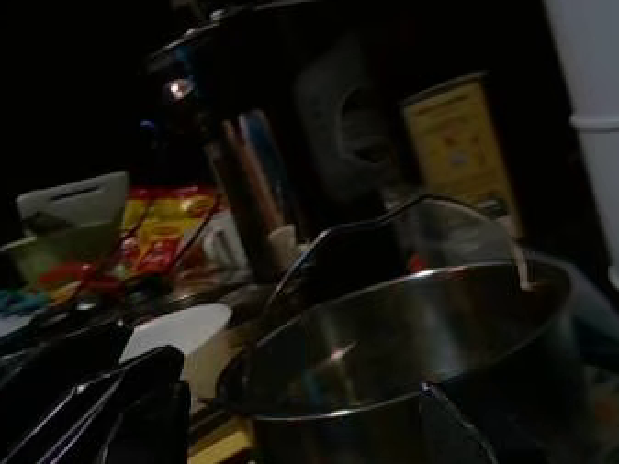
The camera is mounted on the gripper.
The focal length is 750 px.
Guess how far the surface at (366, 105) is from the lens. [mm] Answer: 630 millimetres
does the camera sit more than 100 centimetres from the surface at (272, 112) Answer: No
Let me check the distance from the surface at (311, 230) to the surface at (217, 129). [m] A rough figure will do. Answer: 0.11 metres
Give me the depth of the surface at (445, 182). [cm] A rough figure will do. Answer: 64 centimetres
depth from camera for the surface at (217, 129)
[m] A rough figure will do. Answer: 0.59 metres
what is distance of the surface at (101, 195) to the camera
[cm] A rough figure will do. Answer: 109 centimetres
